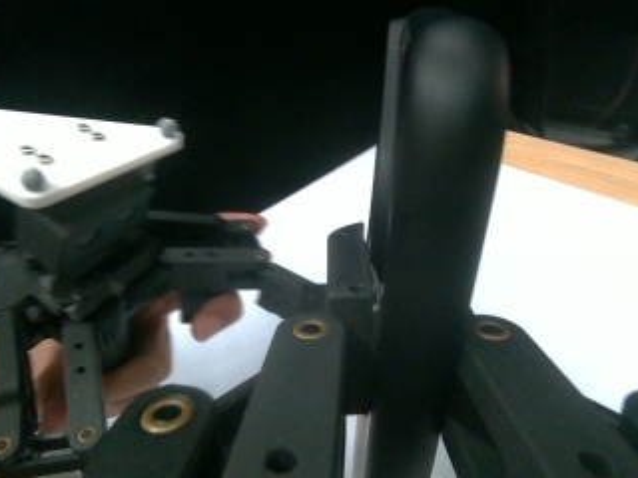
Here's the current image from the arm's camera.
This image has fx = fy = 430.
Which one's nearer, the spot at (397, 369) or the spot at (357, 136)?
spot at (397, 369)

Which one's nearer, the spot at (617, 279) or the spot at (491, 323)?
spot at (491, 323)

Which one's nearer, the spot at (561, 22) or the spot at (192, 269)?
spot at (192, 269)

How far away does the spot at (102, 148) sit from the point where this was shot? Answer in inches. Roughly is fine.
7

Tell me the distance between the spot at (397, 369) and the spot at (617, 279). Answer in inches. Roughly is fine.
13

